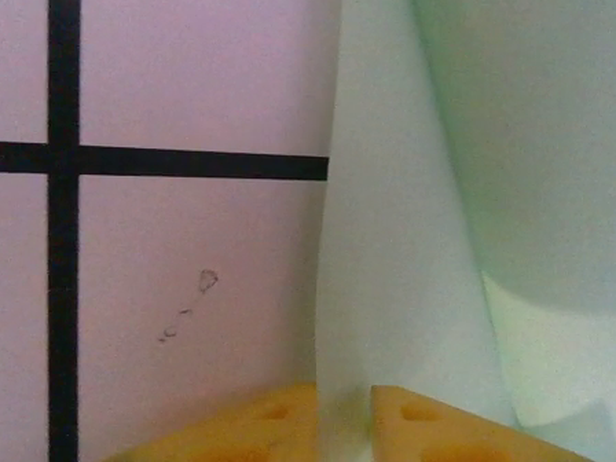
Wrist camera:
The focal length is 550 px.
(1) What depth would a depth sensor at the camera report for the surface at (299, 150)?
a. 4 in
b. 7 in
Solution: a
(2) What is the distance between the camera and the surface at (352, 227)? Round it.
Solution: 4 in
(3) Check if the surface at (433, 338) is closer to camera than the surface at (13, 428).
a. Yes
b. No
Solution: b
(4) Compute the norm of the vector from the surface at (13, 428) to the surface at (433, 338).
a. 1 in
b. 2 in
c. 3 in
Solution: c
(5) In this picture, how far from the camera is the surface at (297, 363)?
a. 4 in
b. 1 in
c. 2 in
Solution: a
